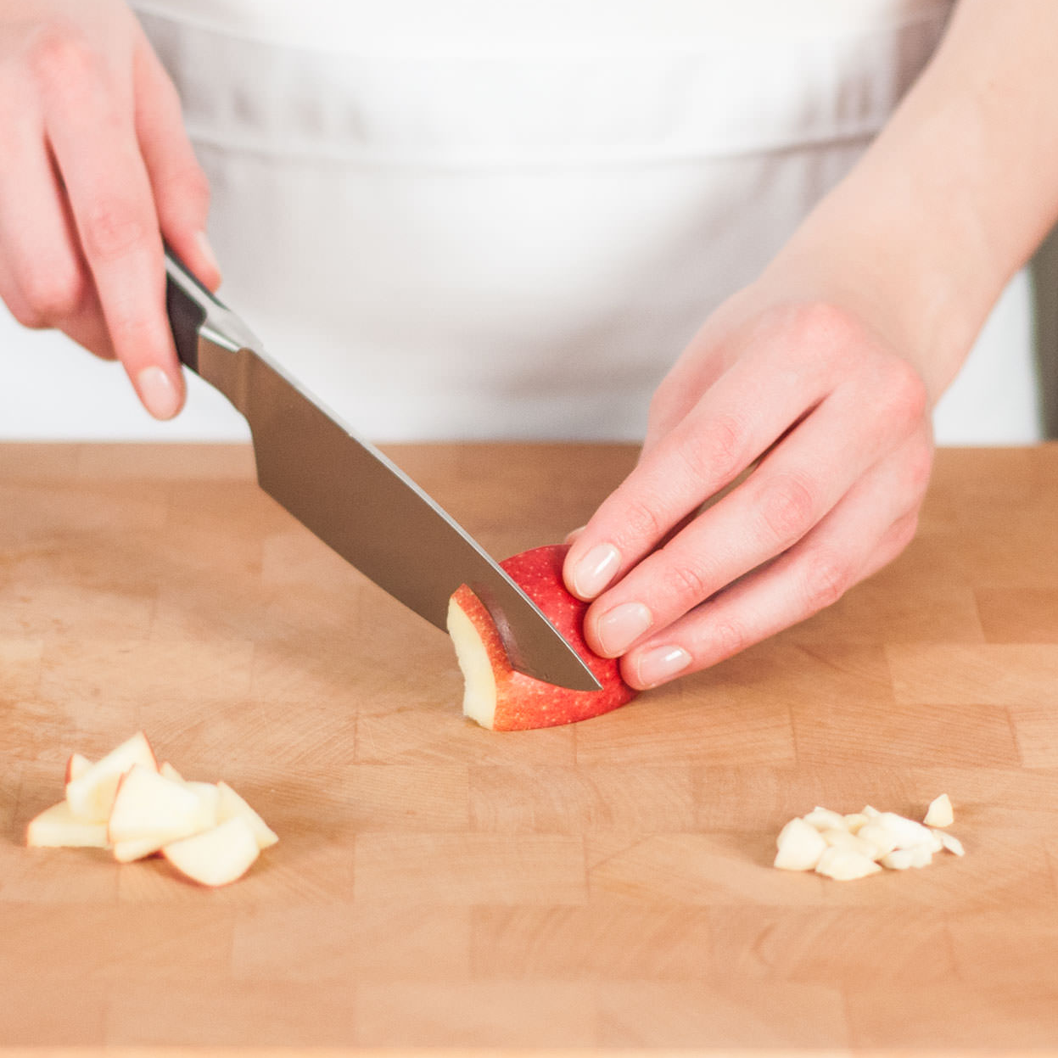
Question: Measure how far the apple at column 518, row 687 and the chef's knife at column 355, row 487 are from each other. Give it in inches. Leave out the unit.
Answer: 3.1

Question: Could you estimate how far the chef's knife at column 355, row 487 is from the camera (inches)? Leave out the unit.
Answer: 32.6

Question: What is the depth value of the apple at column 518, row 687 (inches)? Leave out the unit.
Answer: 31.9

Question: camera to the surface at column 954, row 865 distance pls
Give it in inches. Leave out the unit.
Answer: 30.1

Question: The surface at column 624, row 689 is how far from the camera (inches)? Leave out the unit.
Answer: 32.7

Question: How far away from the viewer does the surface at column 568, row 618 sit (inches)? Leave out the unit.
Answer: 32.2

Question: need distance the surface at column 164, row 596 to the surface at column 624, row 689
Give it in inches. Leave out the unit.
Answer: 6.3

